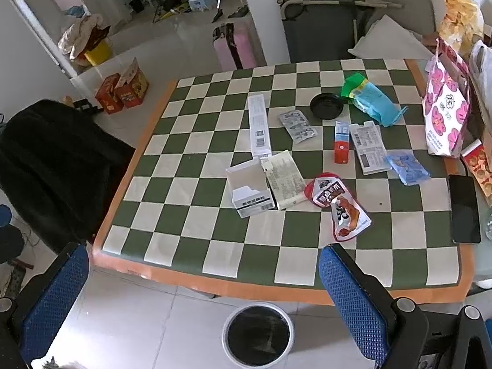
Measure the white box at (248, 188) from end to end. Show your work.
Physical size ≈ 10.7 cm
Endpoints: (240, 163), (257, 213)
Apparent size = √((257 − 240)² + (213 − 163)²) = 53 px
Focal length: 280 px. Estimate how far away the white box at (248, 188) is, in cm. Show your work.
Distance from the camera = focal length × physical size / apparent size = 280 × 10.7 / 53 = 56.5 cm
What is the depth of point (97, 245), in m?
0.659
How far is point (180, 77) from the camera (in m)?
2.372
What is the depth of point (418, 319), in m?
0.061
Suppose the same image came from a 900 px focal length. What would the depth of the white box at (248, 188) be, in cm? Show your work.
Distance from the camera = focal length × physical size / apparent size = 900 × 10.7 / 53 = 181.7 cm
